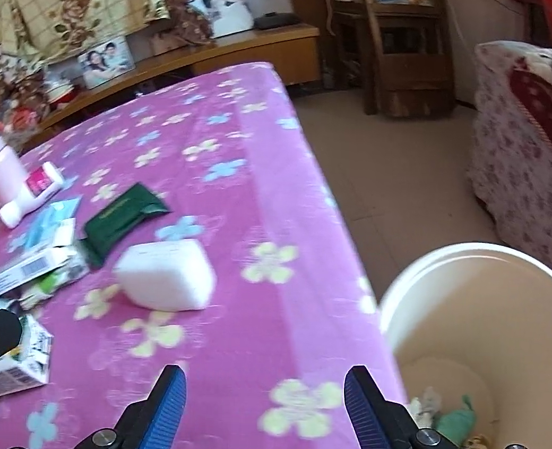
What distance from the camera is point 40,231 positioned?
0.30m

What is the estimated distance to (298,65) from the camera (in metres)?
1.34

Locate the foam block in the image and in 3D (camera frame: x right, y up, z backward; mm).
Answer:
(167,277), at (-68, -32, -196)

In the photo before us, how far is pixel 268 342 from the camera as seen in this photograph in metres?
0.19

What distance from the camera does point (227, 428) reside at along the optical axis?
0.492 ft

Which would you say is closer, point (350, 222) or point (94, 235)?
point (94, 235)

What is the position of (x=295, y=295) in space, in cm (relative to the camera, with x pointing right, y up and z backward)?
(1.3, -4.6, -20.9)

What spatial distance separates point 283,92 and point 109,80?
124.4 cm

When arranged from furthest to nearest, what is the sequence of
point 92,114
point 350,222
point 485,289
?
point 92,114, point 350,222, point 485,289

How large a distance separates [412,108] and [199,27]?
996 mm

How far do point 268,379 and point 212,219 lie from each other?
15.6 centimetres

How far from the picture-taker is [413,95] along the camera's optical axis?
1.22m

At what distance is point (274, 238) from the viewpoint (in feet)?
0.82

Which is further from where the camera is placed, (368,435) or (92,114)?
(92,114)

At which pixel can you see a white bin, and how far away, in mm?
(491, 354), 373 mm

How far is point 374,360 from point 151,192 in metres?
0.25

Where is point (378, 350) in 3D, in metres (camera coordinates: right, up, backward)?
(0.060, -0.070, -0.172)

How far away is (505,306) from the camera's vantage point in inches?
12.76

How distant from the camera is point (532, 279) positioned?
28.2 centimetres
